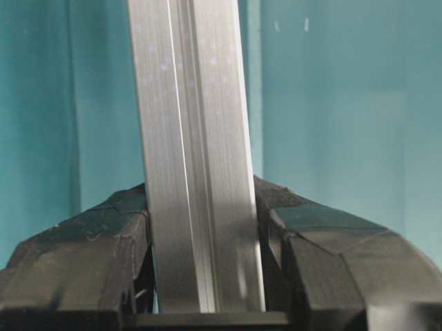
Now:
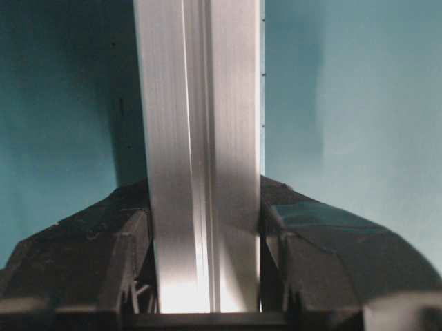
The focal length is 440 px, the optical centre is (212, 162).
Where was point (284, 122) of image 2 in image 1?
[263, 141]
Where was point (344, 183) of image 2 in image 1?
[287, 164]
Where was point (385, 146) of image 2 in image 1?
[301, 150]
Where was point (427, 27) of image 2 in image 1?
[311, 107]
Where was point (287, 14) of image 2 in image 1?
[263, 103]
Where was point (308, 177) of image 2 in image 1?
[273, 162]
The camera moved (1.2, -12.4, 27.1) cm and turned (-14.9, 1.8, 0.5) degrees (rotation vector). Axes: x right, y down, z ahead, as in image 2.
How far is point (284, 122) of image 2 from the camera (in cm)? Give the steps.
Same point in image 1: (263, 141)
Lens distortion: small
Corrected for the turn = (263, 141) rotated by (14.9, -1.8, -0.5) degrees = (250, 22)
Disparity in y = 22 − 122 = -100 px
Pixels from centre = 22 − 162 = -140 px
Depth = (focal length × move down − pixels from centre × move ahead) / disparity = (440 × (-12.4) − (-140) × 27.1) / (-100) = (-5456 − (-3794)) / (-100) = -1662 / (-100) = 16.6 cm
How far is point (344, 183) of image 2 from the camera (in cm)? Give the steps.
Same point in image 1: (287, 164)
Lens distortion: small
Corrected for the turn = (287, 164) rotated by (14.9, -1.8, -0.5) degrees = (275, 47)
Disparity in y = 47 − 183 = -136 px
Pixels from centre = 47 − 162 = -115 px
Depth = (focal length × move down − pixels from centre × move ahead) / disparity = (440 × (-12.4) − (-115) × 27.1) / (-136) = (-5456 − (-3116.5)) / (-136) = -2339.5 / (-136) = 17.2 cm
